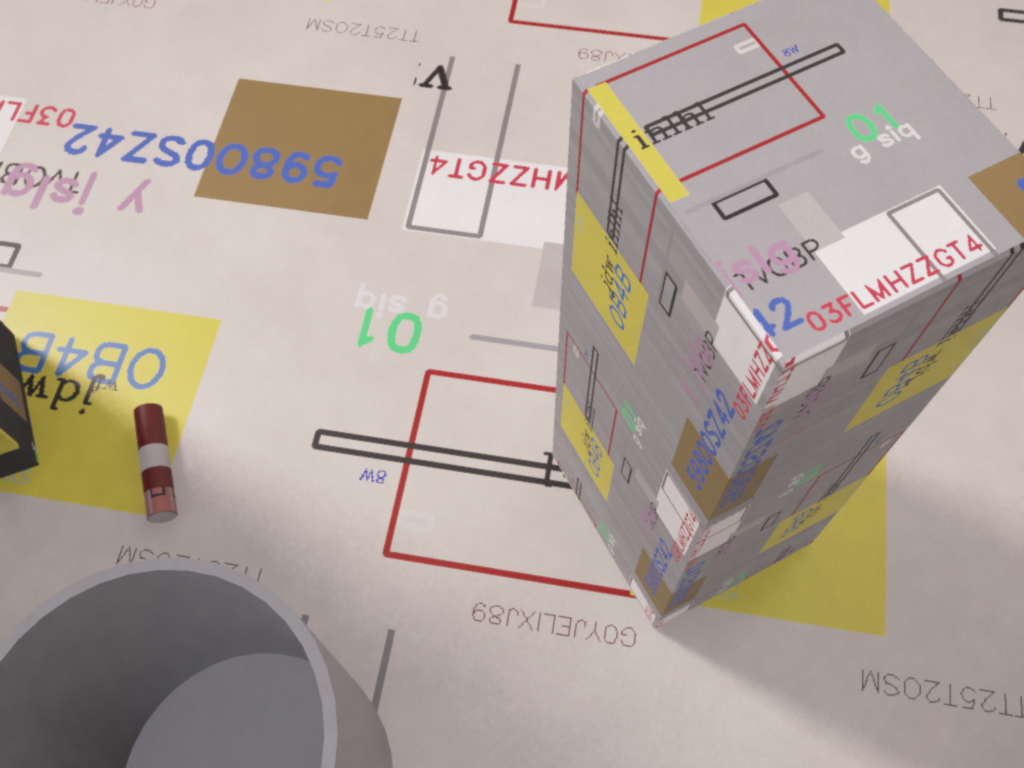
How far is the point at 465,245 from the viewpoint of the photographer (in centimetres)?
40.9

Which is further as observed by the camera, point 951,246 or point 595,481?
point 595,481

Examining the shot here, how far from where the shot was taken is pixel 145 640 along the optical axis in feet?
0.94

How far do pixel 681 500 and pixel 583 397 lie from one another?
5.4 cm

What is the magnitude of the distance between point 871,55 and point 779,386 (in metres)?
0.07

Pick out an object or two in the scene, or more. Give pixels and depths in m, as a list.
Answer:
- box (766, 281): 0.173 m

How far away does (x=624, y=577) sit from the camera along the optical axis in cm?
34.6

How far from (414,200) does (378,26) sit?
10.2cm

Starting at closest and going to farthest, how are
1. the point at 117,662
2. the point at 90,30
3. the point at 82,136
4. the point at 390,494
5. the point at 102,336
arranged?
the point at 117,662 < the point at 390,494 < the point at 102,336 < the point at 82,136 < the point at 90,30

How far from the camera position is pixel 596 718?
0.33 m

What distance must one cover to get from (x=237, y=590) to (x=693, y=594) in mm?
143

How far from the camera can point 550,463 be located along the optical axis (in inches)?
14.41

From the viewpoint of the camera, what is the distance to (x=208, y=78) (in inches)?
17.78

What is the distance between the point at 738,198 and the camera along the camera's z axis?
180 millimetres

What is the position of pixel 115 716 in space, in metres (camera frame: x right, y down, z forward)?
(-0.119, 0.100, 0.302)

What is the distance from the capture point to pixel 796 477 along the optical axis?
0.801ft

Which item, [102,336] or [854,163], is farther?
[102,336]

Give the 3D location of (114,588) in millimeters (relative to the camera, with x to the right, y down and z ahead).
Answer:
(-99, 51, 248)
